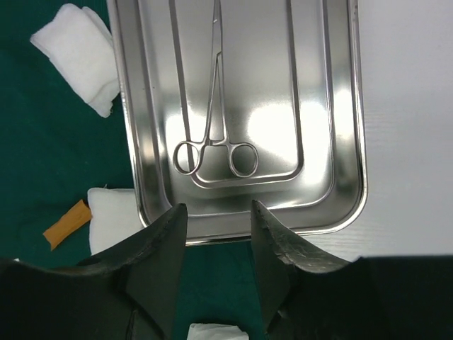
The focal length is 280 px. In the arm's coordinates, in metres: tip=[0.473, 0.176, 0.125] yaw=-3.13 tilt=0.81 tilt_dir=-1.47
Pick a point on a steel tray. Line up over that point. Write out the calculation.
Steel tray: at (357, 141)
Where the gripper would land: (232, 187)
Error right in the picture ≈ 0.087 m
Error up in the picture ≈ 0.036 m
Picture right, in the arm's axes = (cos(yaw), sin(yaw)) = (cos(-3.13), sin(-3.13)) = (-1.000, -0.012)
Picture up, in the arm's axes = (-sin(yaw), cos(yaw)) = (0.012, -1.000)
Move = error right × picture right + error up × picture up = 0.087 × (-1.000, -0.012) + 0.036 × (0.012, -1.000) = (-0.087, -0.037) m
Target = tip + move = (0.473, 0.176) + (-0.087, -0.037) = (0.386, 0.139) m
Distance to move = √((-0.087)² + (-0.037)²) = 0.095 m
Lined up before moving (within 0.02 m)? 0.095 ≥ 0.02, so no
